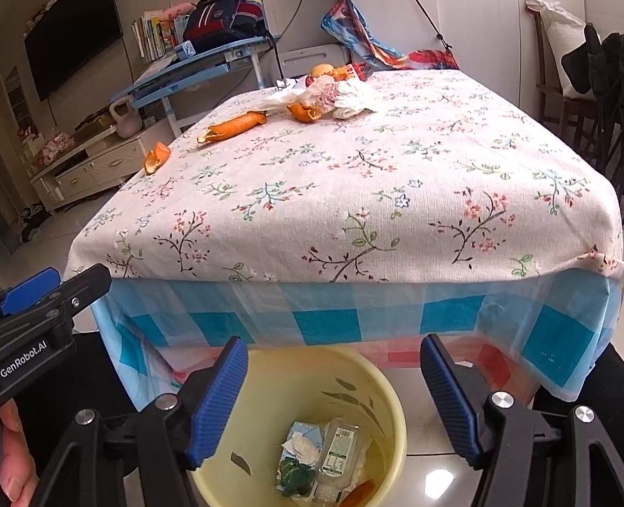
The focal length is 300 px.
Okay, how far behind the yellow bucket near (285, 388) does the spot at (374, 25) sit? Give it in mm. 627
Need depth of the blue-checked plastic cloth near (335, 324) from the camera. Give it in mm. 263
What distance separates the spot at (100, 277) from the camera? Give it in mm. 150
